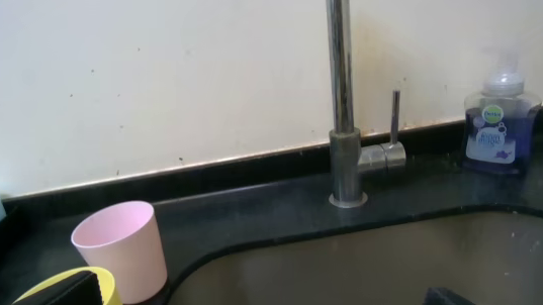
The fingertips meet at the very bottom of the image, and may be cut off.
1. distance left right from fingers to the tap at <342, 97>? Use centimetres. Tell me briefly.
Best guess: 8.9 cm right.
2. How far ahead along the tool axis is the tap at <342, 97> from the TCP? Use centimetres. Tell me briefly.
Roughly 31.9 cm ahead of the tips.
